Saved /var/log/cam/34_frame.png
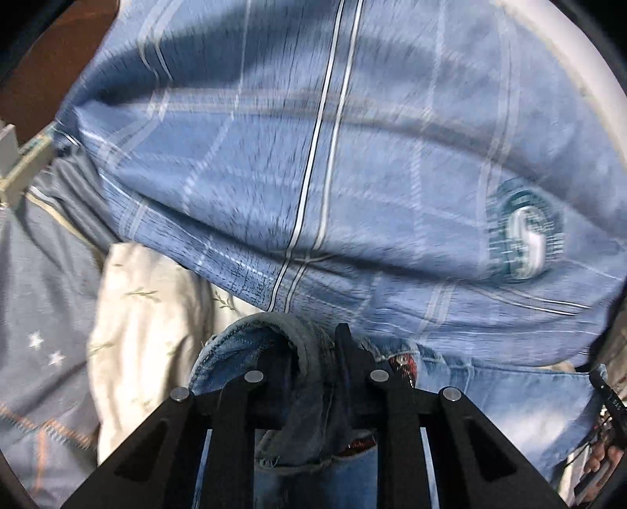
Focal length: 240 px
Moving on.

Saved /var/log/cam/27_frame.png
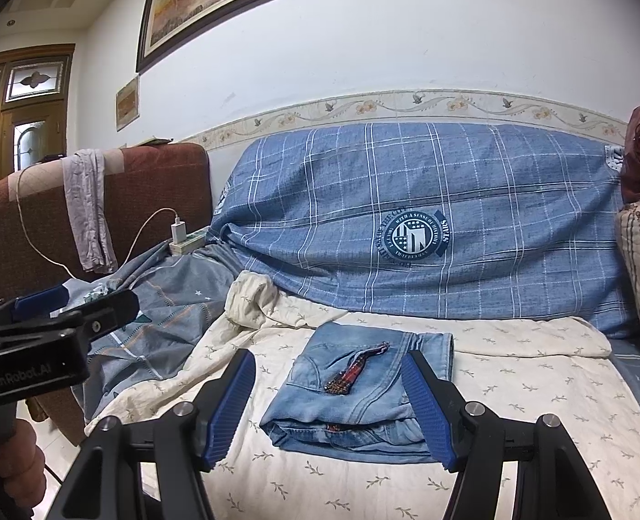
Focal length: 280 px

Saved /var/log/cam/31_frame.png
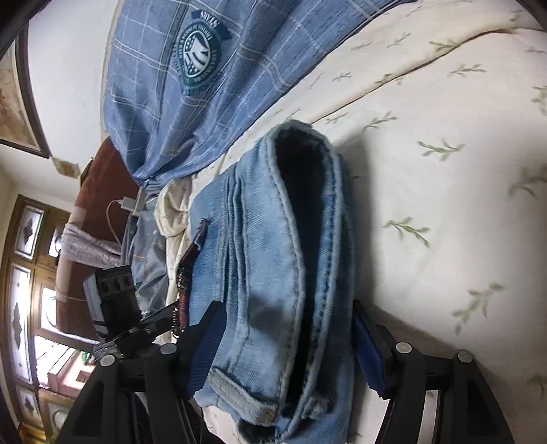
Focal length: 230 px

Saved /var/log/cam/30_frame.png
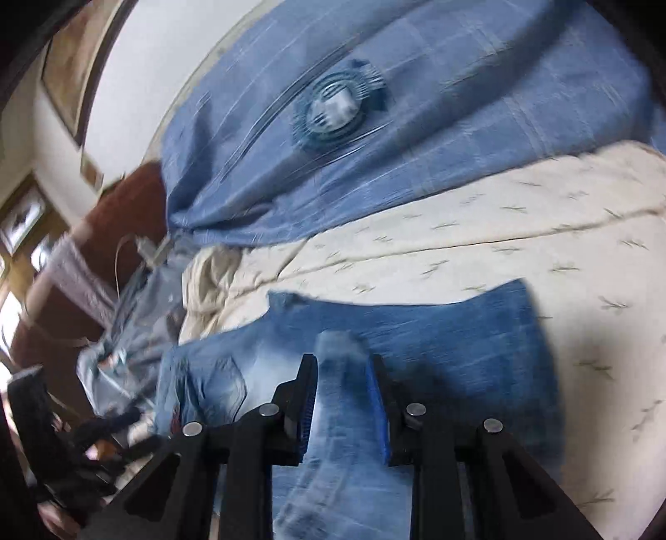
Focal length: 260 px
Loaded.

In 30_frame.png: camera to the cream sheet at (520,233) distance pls 16.9 centimetres or so.
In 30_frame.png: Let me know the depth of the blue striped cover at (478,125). Depth: 21.5 centimetres.
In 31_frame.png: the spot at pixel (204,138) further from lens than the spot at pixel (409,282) Yes
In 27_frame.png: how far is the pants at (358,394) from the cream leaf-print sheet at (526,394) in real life Just about 25.2 centimetres.
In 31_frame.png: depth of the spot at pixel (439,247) Roughly 7.6 centimetres.
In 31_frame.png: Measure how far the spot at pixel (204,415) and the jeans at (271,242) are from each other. approx 29.8 centimetres
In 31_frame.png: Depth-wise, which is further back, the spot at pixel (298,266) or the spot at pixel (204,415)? The spot at pixel (204,415) sits farther back.
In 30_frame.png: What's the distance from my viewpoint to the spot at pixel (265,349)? Roughly 24.6 centimetres from the viewpoint.
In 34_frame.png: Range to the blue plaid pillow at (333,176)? The camera is 12.0 centimetres from the blue plaid pillow at (333,176).
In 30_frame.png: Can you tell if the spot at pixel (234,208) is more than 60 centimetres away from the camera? No
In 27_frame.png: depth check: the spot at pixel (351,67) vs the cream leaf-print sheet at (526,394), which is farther the spot at pixel (351,67)
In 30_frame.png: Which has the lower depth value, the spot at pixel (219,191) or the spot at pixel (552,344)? That would be the spot at pixel (552,344).
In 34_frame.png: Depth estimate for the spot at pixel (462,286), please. The depth is 16.2 centimetres.
